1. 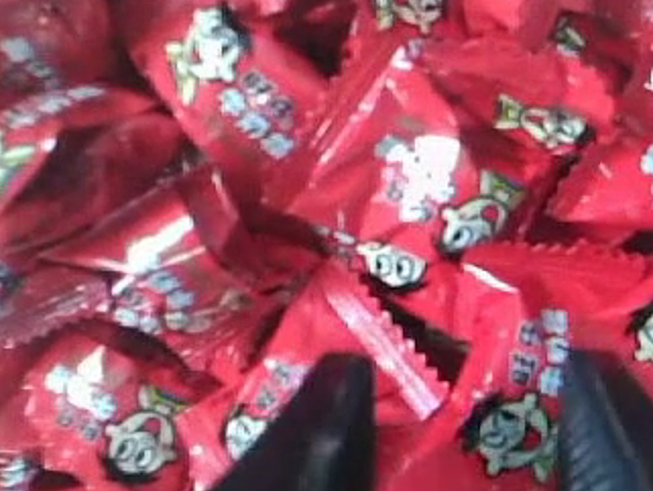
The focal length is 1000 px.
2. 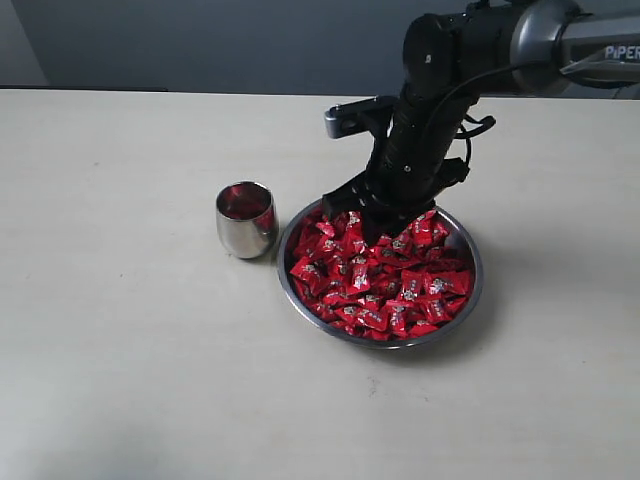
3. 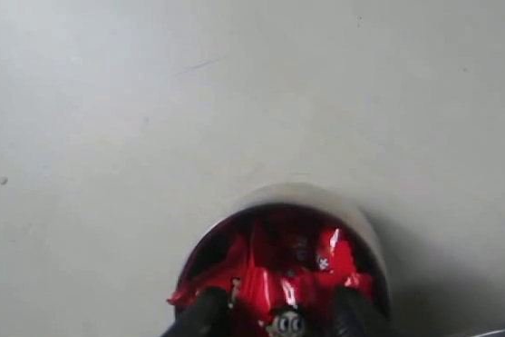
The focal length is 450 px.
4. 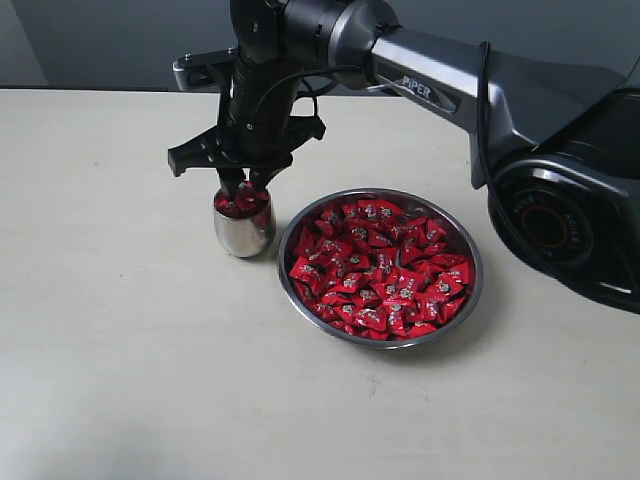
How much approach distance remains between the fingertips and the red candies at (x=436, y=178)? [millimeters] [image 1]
34
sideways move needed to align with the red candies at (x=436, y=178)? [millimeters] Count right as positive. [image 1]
-4
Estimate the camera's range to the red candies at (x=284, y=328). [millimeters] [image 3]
128
